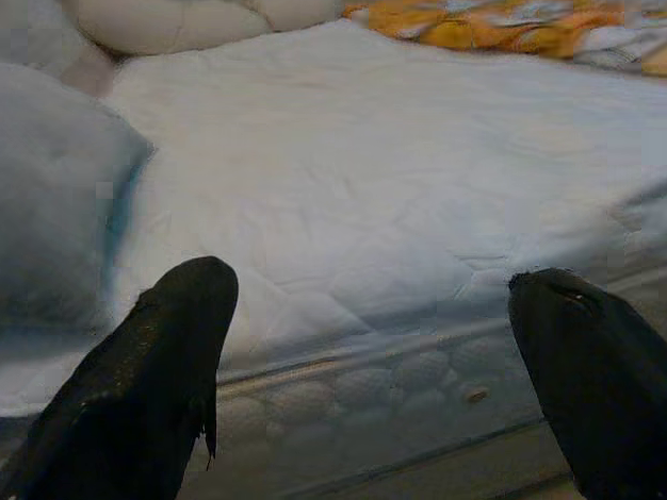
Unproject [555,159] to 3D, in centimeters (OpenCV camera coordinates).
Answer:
(28.9, -11.9, 56.9)

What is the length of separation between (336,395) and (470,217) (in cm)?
24.4

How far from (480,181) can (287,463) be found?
15.95 inches

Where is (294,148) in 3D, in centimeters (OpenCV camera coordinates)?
(-5.7, -15.0, 65.0)

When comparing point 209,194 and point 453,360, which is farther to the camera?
point 209,194

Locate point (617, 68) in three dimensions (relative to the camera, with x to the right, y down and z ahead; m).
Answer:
(0.486, -0.311, 0.745)

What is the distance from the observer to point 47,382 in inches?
14.99

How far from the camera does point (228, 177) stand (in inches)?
23.24

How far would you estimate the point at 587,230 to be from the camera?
47.7 centimetres

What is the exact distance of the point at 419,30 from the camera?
3.336ft

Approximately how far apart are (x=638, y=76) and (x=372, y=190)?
1.770ft

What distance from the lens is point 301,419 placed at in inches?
18.09

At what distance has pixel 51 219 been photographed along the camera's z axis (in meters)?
0.376

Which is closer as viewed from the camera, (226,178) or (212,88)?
(226,178)

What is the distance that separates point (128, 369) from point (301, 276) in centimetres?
38.5

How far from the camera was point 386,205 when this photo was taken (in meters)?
0.517

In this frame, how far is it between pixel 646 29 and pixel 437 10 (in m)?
0.611

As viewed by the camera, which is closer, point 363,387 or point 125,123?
point 363,387

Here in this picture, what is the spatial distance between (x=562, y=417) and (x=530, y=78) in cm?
85.6

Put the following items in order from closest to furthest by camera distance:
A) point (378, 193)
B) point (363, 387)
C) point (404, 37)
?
point (363, 387) → point (378, 193) → point (404, 37)

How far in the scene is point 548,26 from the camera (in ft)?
2.736

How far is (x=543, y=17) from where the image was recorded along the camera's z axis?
2.886 feet

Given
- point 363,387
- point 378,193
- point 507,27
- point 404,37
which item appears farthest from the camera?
point 404,37
